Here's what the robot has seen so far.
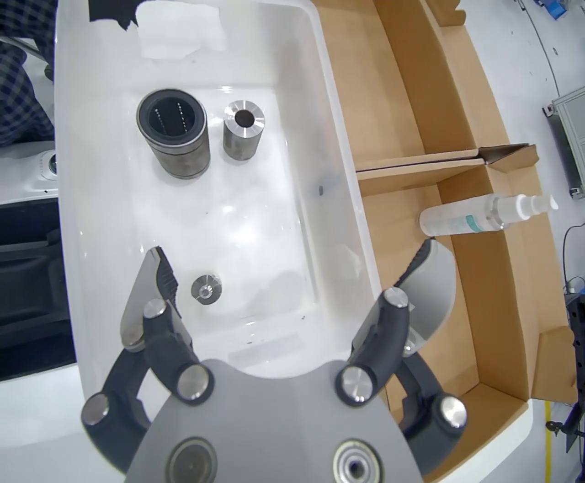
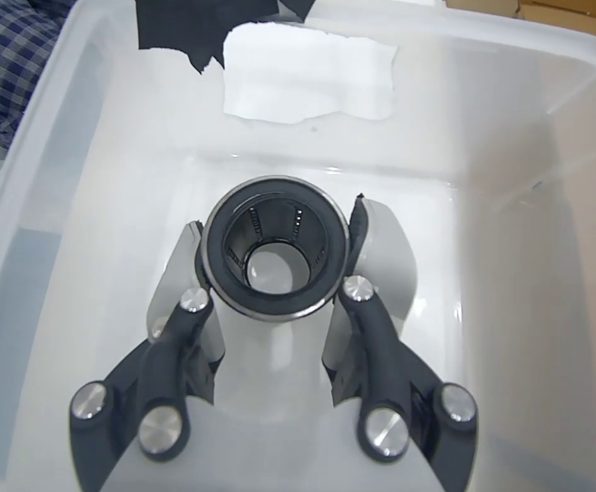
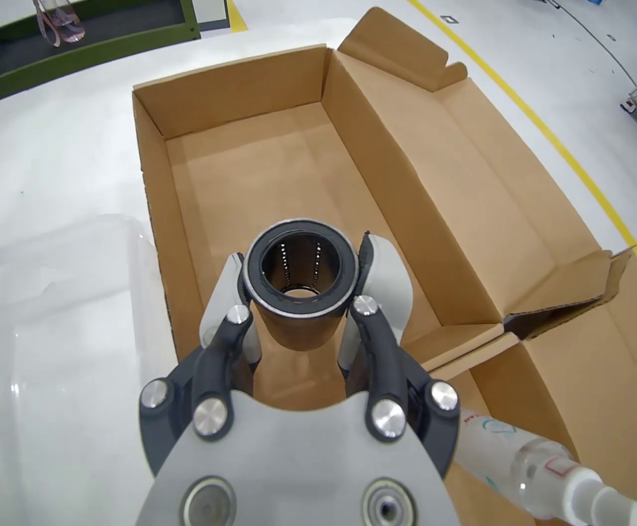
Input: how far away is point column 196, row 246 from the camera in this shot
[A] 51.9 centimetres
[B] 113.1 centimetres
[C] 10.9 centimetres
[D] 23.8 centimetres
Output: D
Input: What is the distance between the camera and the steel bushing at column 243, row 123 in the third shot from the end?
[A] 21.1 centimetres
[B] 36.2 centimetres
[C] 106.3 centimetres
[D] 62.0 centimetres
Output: A
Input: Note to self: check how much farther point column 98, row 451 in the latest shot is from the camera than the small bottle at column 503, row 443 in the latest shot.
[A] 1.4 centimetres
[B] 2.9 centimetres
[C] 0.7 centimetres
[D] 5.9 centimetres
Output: D
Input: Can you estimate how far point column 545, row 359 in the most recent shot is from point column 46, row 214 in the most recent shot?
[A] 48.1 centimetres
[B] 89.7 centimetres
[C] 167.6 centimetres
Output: A
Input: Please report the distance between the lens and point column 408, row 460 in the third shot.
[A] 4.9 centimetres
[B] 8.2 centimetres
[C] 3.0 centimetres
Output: A
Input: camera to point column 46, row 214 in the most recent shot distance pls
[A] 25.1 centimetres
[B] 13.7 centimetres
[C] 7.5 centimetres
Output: A
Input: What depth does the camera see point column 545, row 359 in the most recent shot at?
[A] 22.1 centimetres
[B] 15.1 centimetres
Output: B
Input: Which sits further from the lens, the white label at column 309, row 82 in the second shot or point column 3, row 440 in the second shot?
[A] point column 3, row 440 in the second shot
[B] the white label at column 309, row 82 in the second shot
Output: B
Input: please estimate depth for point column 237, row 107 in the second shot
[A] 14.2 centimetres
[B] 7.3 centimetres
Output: A
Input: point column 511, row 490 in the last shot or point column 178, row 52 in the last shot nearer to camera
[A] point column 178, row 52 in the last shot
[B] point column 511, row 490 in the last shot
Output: B
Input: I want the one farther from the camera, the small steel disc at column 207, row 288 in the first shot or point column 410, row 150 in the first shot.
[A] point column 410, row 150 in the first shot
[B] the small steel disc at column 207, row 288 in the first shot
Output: A
